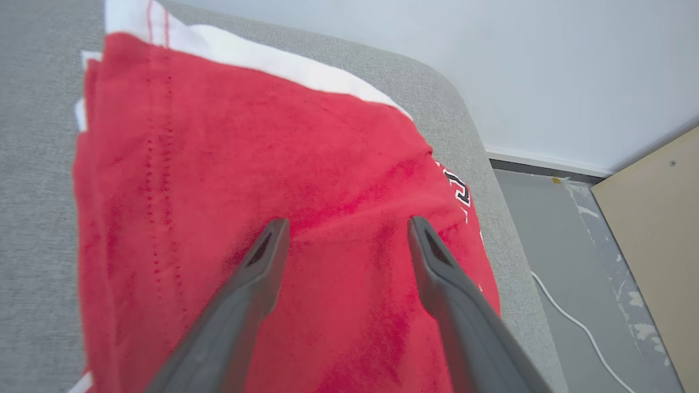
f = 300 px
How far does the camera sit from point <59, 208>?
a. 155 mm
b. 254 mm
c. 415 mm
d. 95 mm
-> a
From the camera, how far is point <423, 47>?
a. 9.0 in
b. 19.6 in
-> b
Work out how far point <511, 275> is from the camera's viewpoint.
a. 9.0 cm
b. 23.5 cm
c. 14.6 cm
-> b
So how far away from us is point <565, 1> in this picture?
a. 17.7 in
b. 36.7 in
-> a
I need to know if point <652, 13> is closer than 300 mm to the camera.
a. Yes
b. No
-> b
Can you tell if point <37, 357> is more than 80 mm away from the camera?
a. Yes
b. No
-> a
